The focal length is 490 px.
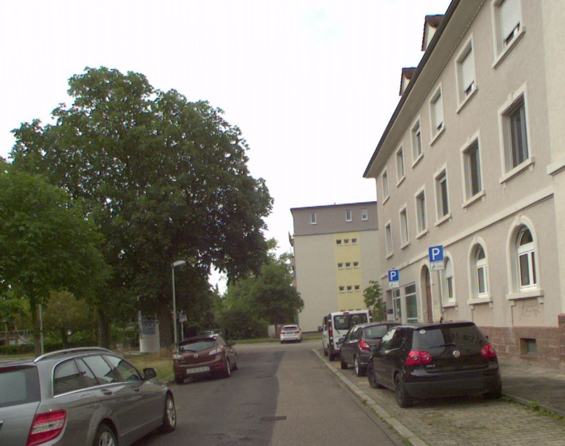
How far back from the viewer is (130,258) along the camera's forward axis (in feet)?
82.8

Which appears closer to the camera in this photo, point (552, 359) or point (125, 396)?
point (125, 396)

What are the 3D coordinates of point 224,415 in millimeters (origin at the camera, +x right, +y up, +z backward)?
(-1054, -3386, -8231)

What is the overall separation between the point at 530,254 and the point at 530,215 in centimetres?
99

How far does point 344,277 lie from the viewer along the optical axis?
57532mm

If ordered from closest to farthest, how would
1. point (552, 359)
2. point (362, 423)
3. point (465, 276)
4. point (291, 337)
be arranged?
1. point (362, 423)
2. point (552, 359)
3. point (465, 276)
4. point (291, 337)

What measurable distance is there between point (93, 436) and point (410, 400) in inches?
219

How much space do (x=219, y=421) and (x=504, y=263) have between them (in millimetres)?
9087

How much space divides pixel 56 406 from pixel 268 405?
540cm

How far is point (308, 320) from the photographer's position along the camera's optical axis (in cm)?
5692

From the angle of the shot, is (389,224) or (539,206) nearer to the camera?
(539,206)

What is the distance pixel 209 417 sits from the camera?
26.8 feet

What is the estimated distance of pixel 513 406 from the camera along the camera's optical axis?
7355 millimetres

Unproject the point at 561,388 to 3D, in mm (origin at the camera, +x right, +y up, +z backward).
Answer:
(4809, -2801, -8063)

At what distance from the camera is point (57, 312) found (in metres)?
42.4

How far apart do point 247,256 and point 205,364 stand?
11.4 m

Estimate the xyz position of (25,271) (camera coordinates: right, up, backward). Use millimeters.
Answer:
(-7190, -1370, -13506)

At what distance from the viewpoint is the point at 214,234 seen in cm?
2442

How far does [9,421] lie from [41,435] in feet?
0.95

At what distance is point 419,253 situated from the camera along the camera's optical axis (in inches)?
823

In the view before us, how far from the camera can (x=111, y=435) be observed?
16.0 ft

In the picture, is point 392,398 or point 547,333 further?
point 547,333

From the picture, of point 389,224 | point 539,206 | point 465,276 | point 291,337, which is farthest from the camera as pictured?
point 291,337
